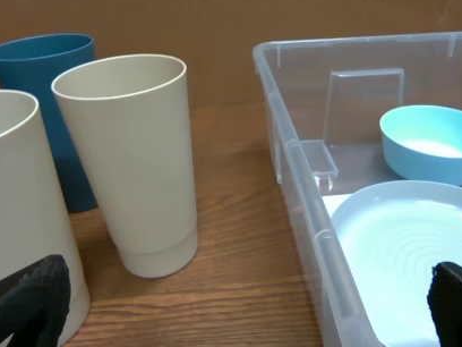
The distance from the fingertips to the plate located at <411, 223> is 27.1 centimetres.
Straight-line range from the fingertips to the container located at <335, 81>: 38.0 centimetres.
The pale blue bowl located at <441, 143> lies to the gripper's right.
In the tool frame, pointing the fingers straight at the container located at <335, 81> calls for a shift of 9.9 centimetres right and 5.5 centimetres down.
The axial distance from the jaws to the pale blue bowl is 32.3 centimetres.
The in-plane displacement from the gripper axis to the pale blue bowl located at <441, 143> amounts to 22.4 centimetres right and 12.0 centimetres down.
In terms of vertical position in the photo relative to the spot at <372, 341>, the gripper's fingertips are further up.
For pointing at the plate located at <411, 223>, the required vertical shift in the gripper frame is down.
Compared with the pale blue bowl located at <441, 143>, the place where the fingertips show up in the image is lower.
